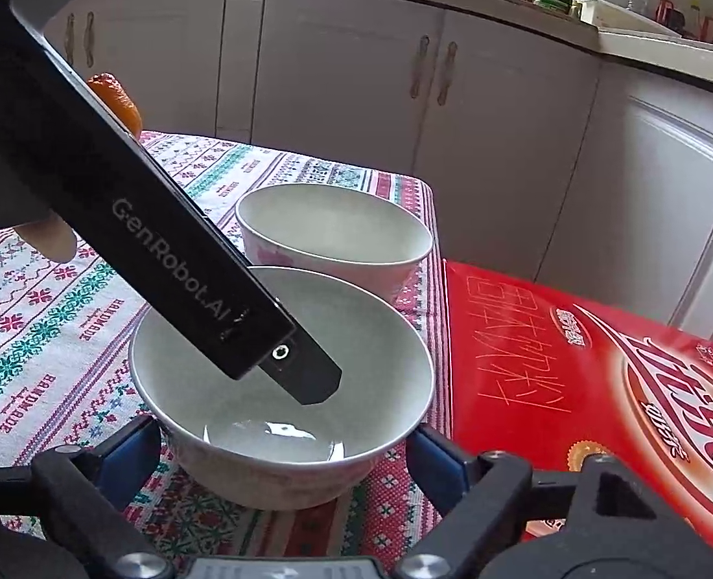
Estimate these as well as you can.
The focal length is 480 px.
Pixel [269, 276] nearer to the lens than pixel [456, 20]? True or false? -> True
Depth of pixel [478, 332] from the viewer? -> 321 mm
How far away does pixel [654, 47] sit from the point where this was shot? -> 631 mm
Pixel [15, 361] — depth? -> 196 mm
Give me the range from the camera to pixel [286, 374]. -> 139 mm
